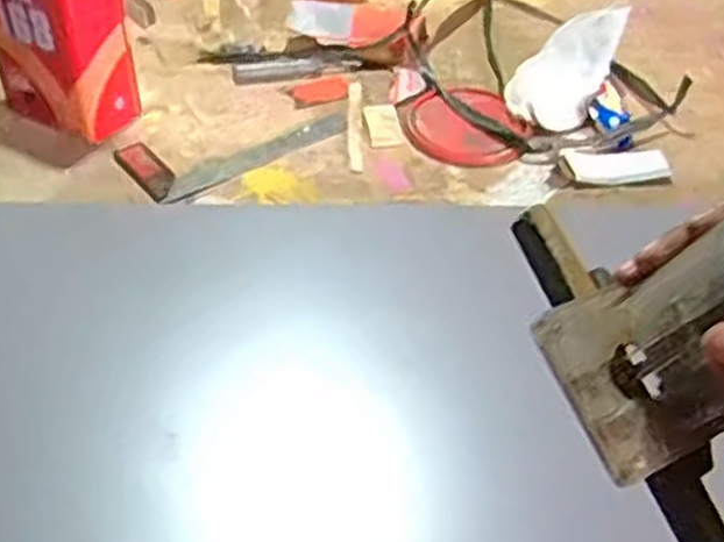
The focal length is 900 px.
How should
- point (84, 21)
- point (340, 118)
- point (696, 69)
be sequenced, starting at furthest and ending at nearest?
point (696, 69)
point (340, 118)
point (84, 21)

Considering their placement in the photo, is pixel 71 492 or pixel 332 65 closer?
pixel 71 492

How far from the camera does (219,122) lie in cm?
132.8

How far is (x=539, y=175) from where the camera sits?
123.5 cm

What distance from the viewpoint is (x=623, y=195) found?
118.5cm

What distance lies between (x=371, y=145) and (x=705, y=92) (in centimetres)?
61.0

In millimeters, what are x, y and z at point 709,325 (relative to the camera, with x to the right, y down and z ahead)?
(138, 21, 352)

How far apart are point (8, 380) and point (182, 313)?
254 millimetres

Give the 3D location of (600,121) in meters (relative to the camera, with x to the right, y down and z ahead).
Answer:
(0.354, -0.223, 1.323)

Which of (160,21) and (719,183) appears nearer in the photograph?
(719,183)

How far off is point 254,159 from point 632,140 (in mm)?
562

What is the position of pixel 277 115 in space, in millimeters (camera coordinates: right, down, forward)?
(-124, -230, 1345)

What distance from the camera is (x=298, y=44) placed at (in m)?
1.482

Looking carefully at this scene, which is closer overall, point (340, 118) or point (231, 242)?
point (231, 242)

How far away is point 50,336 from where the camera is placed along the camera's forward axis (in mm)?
1253

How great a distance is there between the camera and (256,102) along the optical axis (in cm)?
137.2

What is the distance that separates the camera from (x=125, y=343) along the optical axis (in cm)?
125.2

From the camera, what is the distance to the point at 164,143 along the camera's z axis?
1.281 metres

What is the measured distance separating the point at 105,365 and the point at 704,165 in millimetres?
877

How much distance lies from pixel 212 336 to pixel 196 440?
152 mm

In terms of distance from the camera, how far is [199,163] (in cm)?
124.9

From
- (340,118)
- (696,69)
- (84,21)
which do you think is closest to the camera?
(84,21)

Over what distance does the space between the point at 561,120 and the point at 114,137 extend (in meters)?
0.645
